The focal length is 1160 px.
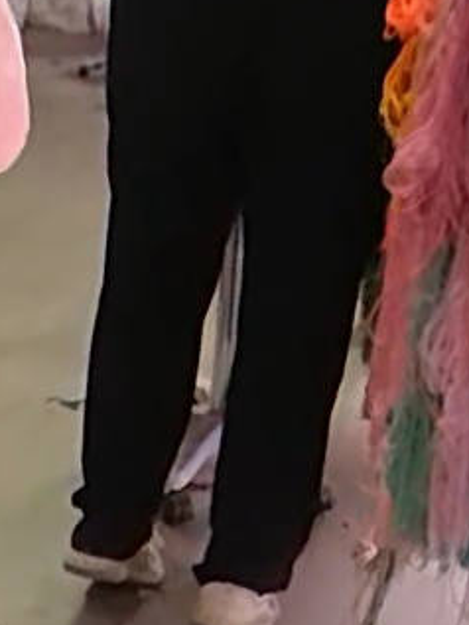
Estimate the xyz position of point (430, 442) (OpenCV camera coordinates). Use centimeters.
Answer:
(16.7, 11.1, 97.5)

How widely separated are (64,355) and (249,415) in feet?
0.816

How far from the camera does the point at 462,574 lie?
3.361 feet

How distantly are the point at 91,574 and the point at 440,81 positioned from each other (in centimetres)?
95.9

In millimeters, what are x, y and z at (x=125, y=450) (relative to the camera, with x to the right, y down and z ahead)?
(-143, 183, 1533)

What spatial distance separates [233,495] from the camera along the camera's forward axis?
1.432 m

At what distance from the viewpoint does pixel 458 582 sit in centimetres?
103.7

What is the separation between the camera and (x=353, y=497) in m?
1.840

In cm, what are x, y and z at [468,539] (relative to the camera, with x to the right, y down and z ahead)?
(20.7, 20.1, 100.3)

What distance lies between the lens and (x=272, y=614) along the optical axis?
158.1 centimetres

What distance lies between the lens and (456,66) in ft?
2.469

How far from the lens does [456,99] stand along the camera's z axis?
2.497ft

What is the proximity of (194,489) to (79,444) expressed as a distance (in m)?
0.413

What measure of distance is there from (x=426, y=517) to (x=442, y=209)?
335mm

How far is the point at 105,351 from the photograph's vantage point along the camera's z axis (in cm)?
148.3

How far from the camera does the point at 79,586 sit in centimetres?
153.1
